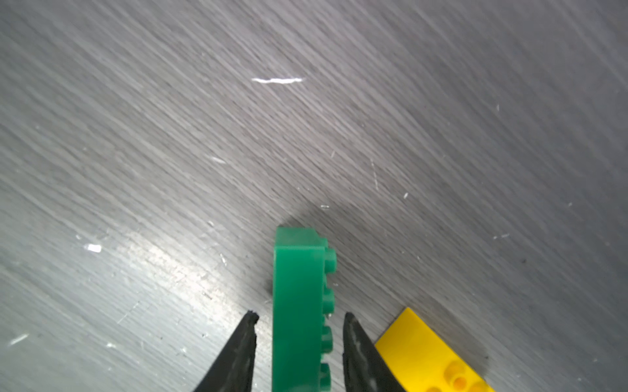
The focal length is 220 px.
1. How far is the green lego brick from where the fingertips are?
2.7 cm.
